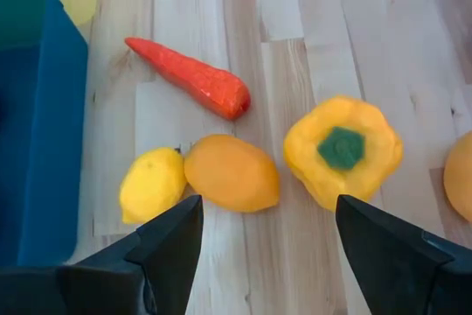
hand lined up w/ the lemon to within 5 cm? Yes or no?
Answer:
No
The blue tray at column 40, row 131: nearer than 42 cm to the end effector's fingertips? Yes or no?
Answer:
Yes
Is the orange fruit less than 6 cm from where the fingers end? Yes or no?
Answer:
No
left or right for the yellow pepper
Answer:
right
